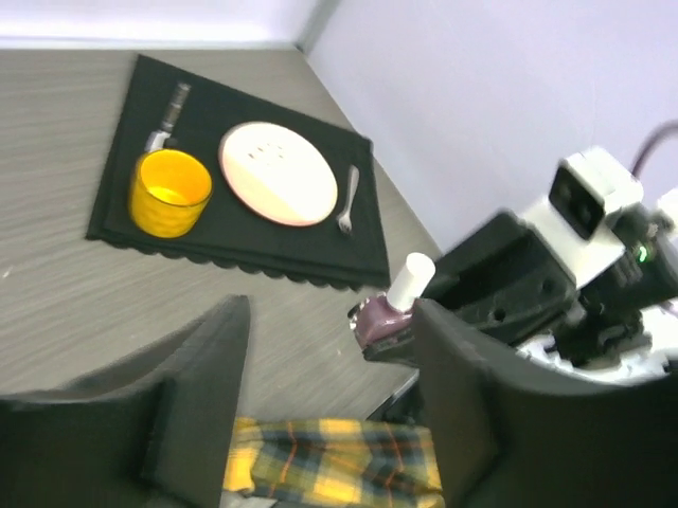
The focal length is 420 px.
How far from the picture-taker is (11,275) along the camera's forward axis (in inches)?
17.59

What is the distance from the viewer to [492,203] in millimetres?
786

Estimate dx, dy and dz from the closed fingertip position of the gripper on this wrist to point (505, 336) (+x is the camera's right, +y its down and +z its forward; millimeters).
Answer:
(103, 30, 101)

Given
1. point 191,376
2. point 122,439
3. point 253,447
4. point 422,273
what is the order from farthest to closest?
point 253,447 → point 422,273 → point 191,376 → point 122,439

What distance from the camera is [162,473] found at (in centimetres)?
7.4

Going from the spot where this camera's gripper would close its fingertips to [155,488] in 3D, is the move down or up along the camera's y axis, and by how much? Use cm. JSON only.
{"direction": "down", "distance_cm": 2.3}

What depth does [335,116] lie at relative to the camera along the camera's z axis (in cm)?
88.8

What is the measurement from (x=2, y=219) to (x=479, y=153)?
729 millimetres

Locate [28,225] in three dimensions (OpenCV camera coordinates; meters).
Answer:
(-0.363, -0.035, 0.478)

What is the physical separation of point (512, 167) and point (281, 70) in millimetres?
505

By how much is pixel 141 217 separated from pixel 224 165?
174 millimetres

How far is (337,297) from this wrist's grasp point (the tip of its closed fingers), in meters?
0.516

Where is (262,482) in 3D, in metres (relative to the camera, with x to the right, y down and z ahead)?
(-0.085, 0.246, 0.450)

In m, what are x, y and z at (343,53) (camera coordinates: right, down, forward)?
(0.008, -0.445, 0.908)

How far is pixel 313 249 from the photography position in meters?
0.671

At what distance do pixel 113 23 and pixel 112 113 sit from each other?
17.8cm

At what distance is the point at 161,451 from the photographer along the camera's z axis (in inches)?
2.92

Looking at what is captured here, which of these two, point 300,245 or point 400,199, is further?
point 400,199

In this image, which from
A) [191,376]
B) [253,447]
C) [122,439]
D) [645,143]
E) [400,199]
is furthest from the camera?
[400,199]

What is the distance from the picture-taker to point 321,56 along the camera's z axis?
953 millimetres

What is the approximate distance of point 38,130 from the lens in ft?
1.762

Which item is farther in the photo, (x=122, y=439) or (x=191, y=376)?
(x=191, y=376)

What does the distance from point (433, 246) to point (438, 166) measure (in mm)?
161

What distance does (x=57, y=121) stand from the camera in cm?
55.7

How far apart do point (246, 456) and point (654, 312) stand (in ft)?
1.392

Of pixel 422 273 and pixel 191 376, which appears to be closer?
pixel 191 376

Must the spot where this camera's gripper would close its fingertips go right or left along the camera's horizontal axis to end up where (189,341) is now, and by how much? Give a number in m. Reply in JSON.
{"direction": "left", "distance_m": 0.033}
